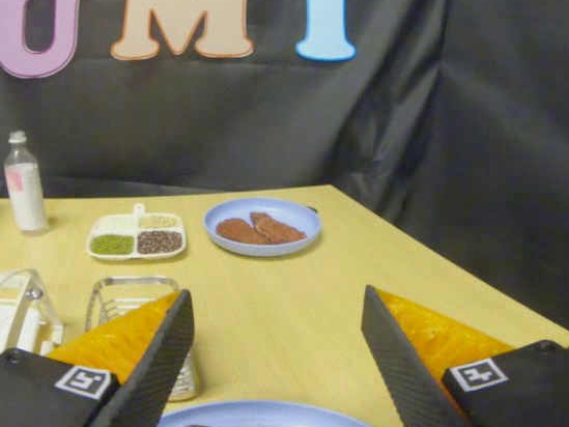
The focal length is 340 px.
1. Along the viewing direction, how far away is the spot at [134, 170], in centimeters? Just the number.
87.5
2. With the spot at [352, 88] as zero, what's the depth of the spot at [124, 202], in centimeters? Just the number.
-24.6
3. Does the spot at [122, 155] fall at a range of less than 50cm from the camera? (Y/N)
N
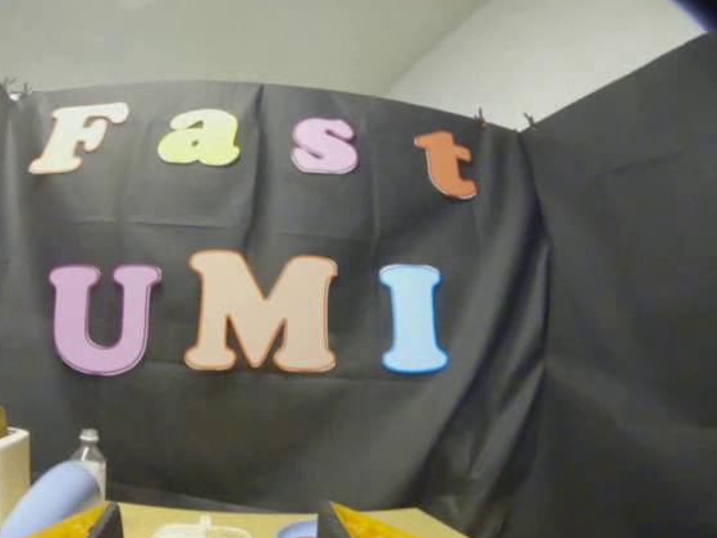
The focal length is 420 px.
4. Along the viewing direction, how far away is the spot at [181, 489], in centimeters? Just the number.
82.6
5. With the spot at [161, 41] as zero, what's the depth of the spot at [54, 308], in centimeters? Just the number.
-89.2
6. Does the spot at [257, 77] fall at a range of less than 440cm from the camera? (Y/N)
Y
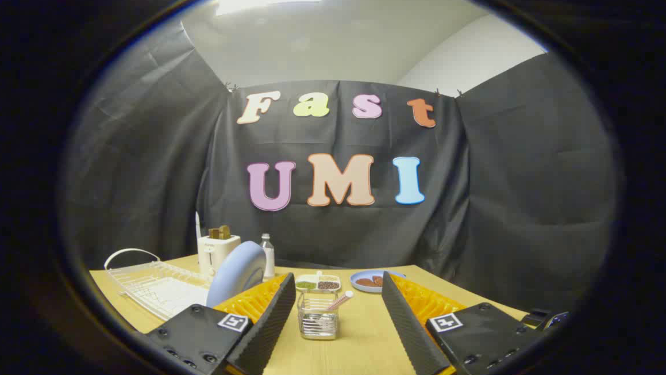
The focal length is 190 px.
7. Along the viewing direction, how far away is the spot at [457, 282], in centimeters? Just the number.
89.0
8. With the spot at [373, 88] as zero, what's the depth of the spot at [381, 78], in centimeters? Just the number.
82.1
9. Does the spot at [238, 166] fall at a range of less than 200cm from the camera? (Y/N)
Y
